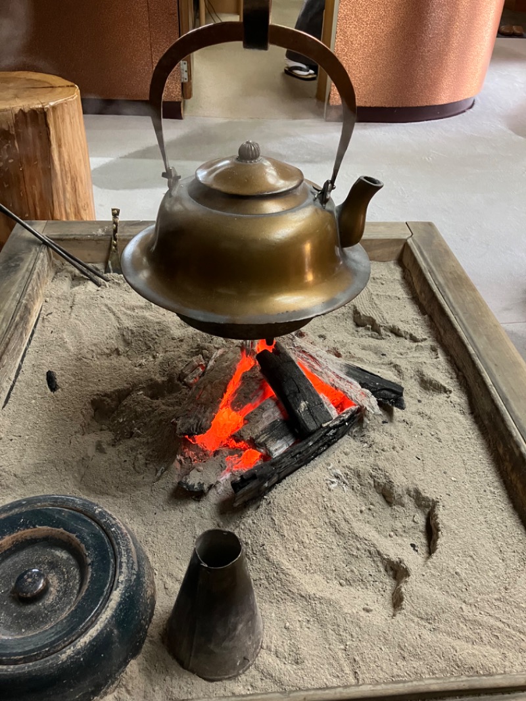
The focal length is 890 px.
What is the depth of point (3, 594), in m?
1.017
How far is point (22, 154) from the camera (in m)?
1.642
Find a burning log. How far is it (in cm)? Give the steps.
Position in the image: (292, 458)
Endpoints: (233, 502), (363, 411)
Size in the image = √((363 - 233)² + (502 - 411)²) = 159 px
Real size ≈ 21.7 cm
Depth = focal length · real size / size in the image = 890 · 21.7 / 159 = 121.5 cm
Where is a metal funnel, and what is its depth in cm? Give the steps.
Position in the image: (215, 611)
Endpoints: (212, 680), (219, 531)
Size in the image = √((219 - 212)² + (680 - 531)²) = 149 px
Real size ≈ 16.9 cm
Depth = focal length · real size / size in the image = 890 · 16.9 / 149 = 100.9 cm
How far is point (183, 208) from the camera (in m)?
1.108
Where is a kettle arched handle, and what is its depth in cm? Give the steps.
Position in the image: (274, 40)
Endpoints: (156, 65), (354, 93)
Size in the image = √((354 - 156)² + (93 - 65)²) = 200 px
Real size ≈ 23.6 cm
Depth = focal length · real size / size in the image = 890 · 23.6 / 200 = 105.0 cm
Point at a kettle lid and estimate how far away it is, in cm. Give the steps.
Position in the image: (249, 173)
Endpoints: (196, 171), (302, 176)
Size in the image = √((302 - 196)² + (176 - 171)²) = 106 px
Real size ≈ 13.1 cm
Depth = focal length · real size / size in the image = 890 · 13.1 / 106 = 110.0 cm
